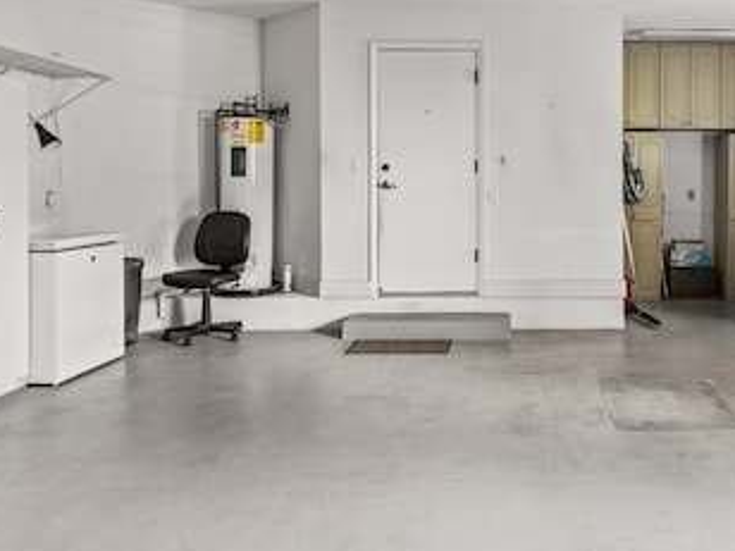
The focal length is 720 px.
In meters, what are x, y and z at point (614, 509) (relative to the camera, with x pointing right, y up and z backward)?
(0.94, -0.88, -2.68)

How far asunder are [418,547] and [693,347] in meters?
3.51

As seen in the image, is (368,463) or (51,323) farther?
(51,323)

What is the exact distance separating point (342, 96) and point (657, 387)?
357 cm

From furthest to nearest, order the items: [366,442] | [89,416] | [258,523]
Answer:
1. [89,416]
2. [366,442]
3. [258,523]

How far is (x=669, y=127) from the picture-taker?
7024 millimetres

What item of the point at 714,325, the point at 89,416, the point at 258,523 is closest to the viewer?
the point at 258,523

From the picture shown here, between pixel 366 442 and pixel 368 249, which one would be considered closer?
pixel 366 442

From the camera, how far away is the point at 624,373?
180 inches

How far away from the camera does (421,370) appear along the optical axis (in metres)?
4.93

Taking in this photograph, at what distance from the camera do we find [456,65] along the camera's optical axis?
6038mm

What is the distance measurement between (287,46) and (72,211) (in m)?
2.20

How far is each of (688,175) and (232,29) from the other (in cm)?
508

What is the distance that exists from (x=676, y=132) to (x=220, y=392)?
5417 millimetres

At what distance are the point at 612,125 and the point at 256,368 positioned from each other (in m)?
3.46

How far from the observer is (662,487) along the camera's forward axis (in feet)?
9.26

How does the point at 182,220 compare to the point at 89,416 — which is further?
the point at 182,220

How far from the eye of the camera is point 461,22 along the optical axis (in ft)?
19.6

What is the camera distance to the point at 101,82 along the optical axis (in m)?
6.05

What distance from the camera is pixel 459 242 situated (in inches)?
244

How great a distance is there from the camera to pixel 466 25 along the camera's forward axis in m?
5.96

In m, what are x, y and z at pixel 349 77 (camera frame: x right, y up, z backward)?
(-0.13, 1.70, -6.15)

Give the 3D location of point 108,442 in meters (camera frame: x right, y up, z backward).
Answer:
(-1.19, -0.78, -3.89)
